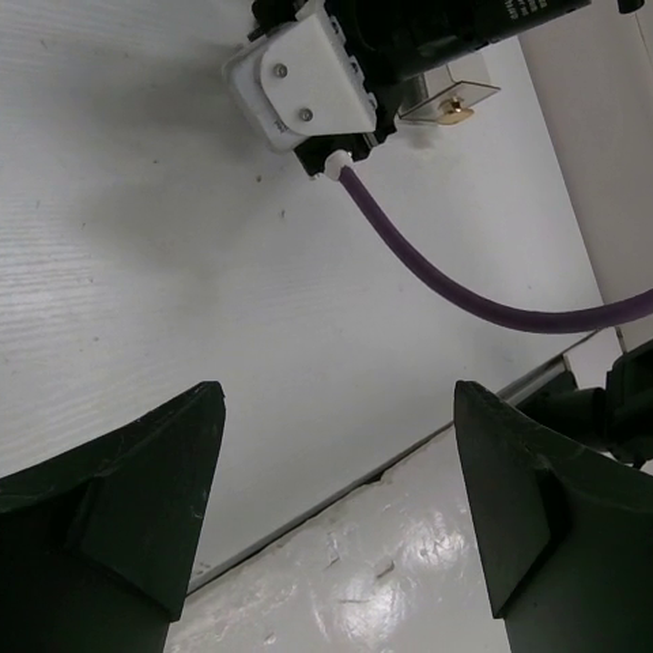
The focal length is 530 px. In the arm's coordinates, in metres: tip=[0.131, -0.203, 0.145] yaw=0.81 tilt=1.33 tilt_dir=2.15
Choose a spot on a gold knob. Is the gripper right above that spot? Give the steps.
Gold knob: pixel (453, 112)
Going straight down, the gripper lands at: (128, 446)
Gap right in the image ≈ 0.230 m
Gap up in the image ≈ 0.315 m
Image right, in the arm's axes = (cos(yaw), sin(yaw)) = (cos(0.81), sin(0.81)) = (0.689, 0.724)
Image up, in the arm's axes = (-sin(yaw), cos(yaw)) = (-0.724, 0.689)
Move = gap right · image right + gap up · image up = 0.230 · (0.689, 0.724) + 0.315 · (-0.724, 0.689) = (-0.070, 0.384) m
Goal = tip + move = (0.131, -0.203) + (-0.070, 0.384) = (0.061, 0.181) m
Length of the move = √((-0.070)² + 0.384²) = 0.390 m
Lined up (within 0.02 m)? 0.390 ≥ 0.02, so no
